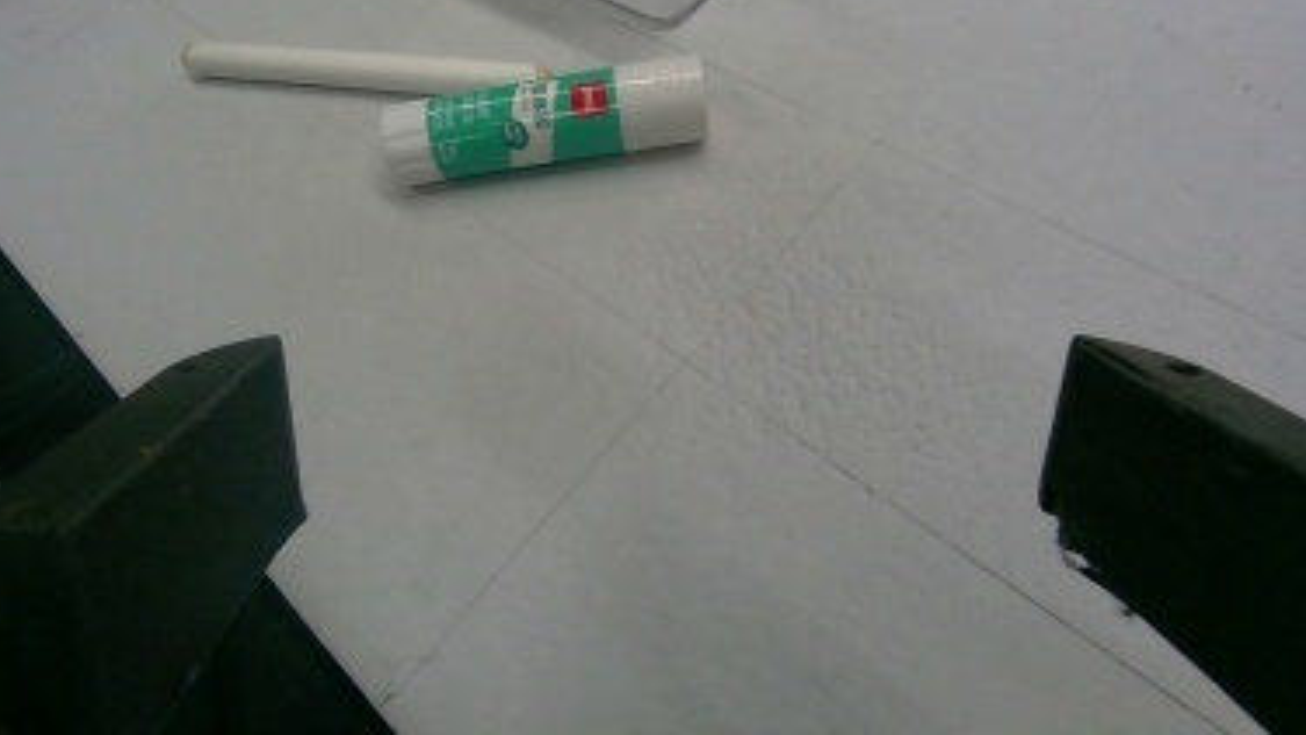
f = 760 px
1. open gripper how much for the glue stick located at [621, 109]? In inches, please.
0.9 in
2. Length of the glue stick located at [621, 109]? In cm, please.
9.5 cm
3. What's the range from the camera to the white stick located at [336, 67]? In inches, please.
10.5 in
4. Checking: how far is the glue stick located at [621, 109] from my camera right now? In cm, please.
21.7 cm
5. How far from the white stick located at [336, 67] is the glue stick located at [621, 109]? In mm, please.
114 mm
